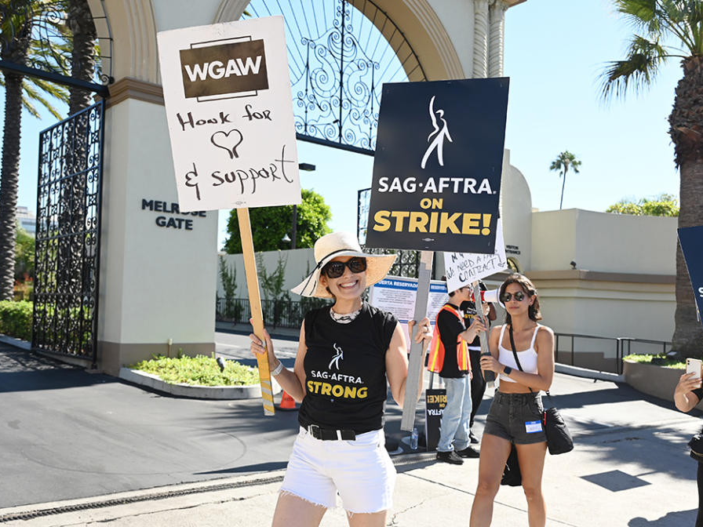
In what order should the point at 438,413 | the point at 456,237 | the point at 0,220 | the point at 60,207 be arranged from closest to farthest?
the point at 456,237, the point at 438,413, the point at 60,207, the point at 0,220

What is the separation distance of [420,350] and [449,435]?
368cm

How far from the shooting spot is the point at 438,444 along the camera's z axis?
667 cm

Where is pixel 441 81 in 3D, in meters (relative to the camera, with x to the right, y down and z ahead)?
(0.55, -1.12, 3.91)

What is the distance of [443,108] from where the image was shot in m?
3.99

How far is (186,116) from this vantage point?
135 inches

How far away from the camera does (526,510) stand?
17.0 feet

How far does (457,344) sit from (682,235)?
2679mm

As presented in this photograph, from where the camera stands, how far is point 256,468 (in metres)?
6.03

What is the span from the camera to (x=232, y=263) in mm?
35707

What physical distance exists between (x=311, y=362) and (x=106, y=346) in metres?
9.32

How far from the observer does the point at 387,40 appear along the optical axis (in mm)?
15955

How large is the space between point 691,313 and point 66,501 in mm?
12066

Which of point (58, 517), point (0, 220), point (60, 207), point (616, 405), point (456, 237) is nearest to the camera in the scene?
point (456, 237)

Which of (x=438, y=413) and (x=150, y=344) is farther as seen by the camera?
(x=150, y=344)

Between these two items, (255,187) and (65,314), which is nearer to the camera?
(255,187)

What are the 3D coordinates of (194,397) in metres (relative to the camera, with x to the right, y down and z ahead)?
(-2.31, 1.98, 9.41)

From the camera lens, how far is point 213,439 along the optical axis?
7047mm

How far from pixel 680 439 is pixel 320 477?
7.44 m

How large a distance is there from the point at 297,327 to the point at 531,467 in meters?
24.7

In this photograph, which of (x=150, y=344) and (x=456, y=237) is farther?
(x=150, y=344)

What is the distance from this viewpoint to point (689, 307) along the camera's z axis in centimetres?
1284

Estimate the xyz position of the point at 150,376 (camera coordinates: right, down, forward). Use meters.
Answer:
(-3.19, 1.79, 10.10)
